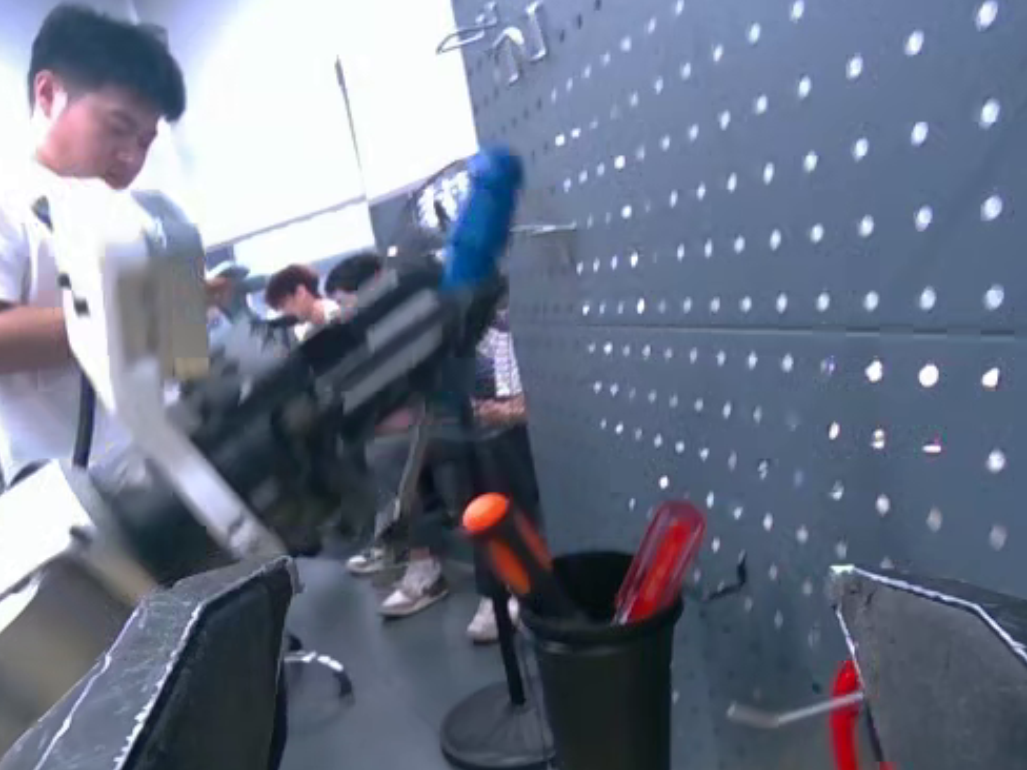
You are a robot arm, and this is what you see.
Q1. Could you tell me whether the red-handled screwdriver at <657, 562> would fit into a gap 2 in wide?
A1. Yes.

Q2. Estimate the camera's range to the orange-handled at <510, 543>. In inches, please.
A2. 15.1

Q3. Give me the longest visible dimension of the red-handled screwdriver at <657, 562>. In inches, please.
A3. 2.4

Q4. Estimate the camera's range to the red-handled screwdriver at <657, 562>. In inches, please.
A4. 14.8

